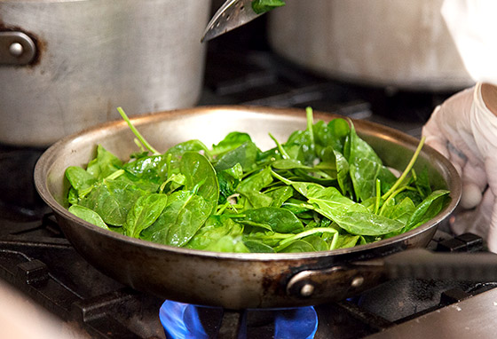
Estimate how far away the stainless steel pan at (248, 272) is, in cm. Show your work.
Opposite edges: (37, 194), (461, 194)
Real size ≈ 29.6 cm
Apparent size = 461 - 37 = 424 px
Focal length ≈ 1560 px
Distance = focal length · real size / apparent size = 1560 · 29.6 / 424 = 108.9 cm
